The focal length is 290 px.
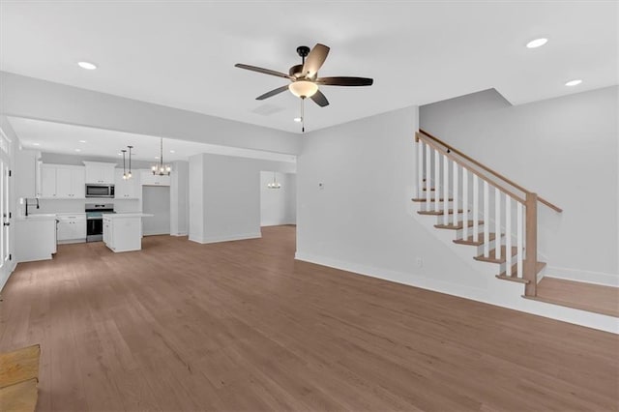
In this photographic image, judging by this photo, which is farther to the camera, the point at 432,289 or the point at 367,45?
the point at 432,289

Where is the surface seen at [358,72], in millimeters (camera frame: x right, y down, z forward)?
(544, -1491, 3209)

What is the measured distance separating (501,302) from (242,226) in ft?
24.9

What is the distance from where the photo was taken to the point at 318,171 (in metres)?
5.91

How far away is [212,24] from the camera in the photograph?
236 centimetres

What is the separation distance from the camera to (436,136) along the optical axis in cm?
525

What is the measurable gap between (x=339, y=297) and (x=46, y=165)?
9.41 m

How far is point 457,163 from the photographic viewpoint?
4098mm

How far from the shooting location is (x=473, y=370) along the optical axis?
7.26 ft

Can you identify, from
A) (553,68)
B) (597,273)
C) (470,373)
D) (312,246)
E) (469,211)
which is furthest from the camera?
(312,246)

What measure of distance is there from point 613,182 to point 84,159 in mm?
12450

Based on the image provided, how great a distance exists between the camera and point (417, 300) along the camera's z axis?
3773 millimetres

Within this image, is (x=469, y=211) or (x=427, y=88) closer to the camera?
(x=427, y=88)

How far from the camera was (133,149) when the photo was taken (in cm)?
792

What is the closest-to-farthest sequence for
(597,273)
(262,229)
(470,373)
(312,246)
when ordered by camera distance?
(470,373) → (597,273) → (312,246) → (262,229)

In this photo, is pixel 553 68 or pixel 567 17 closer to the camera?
pixel 567 17

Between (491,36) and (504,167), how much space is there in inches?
105

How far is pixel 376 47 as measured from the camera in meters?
2.71

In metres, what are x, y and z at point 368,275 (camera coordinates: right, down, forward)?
(1.01, 1.20, 5.00)

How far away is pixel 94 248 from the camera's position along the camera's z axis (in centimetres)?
795

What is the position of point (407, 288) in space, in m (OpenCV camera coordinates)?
(1.45, 1.22, 4.27)

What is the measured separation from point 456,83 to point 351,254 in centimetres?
316

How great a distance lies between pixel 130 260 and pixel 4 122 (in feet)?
10.4
